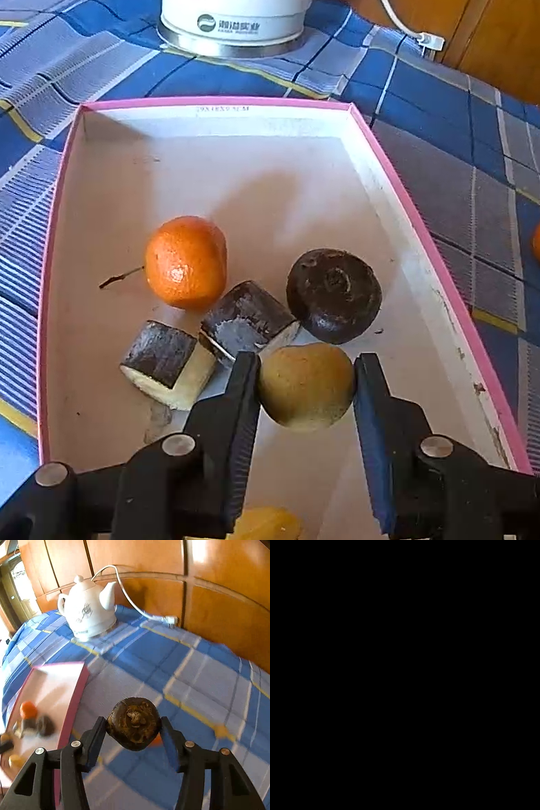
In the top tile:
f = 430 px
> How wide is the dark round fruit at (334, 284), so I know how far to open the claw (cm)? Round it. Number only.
5
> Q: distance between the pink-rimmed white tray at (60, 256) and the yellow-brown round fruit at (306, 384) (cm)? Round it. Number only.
14
